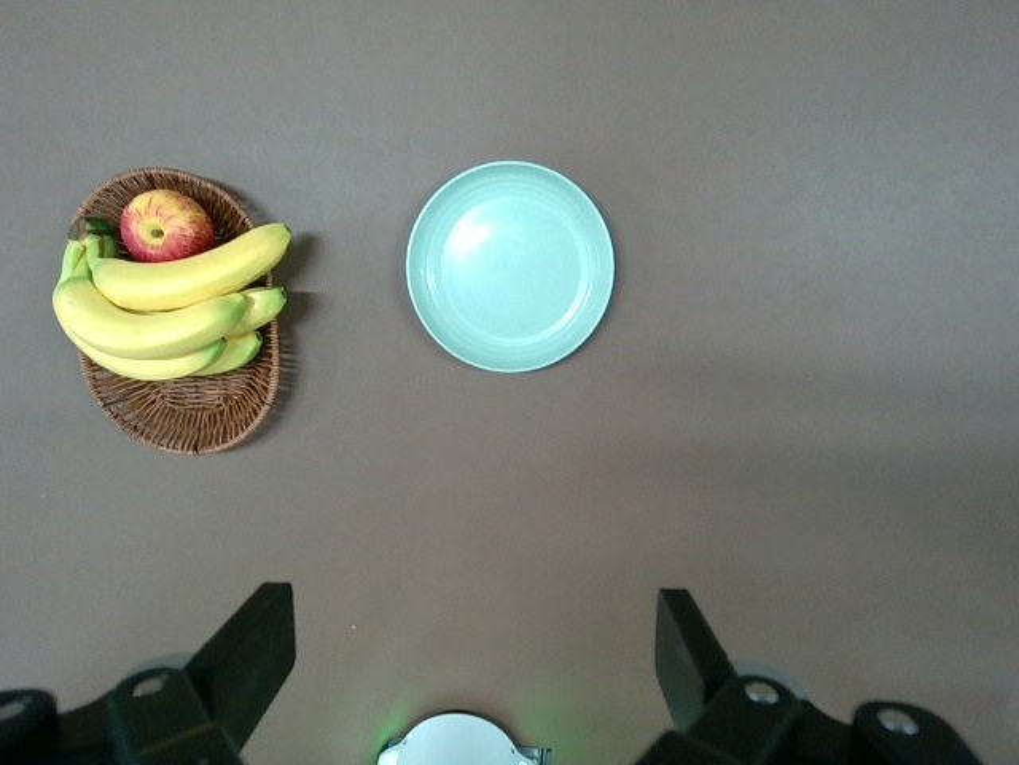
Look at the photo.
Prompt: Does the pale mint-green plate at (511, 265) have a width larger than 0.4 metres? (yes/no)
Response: No

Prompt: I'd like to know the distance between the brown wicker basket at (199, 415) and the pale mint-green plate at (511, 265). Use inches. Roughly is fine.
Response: Approximately 14 inches

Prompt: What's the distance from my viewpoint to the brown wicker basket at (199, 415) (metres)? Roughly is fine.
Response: Approximately 0.64 metres

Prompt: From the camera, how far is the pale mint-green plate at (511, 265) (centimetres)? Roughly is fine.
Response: Approximately 61 centimetres

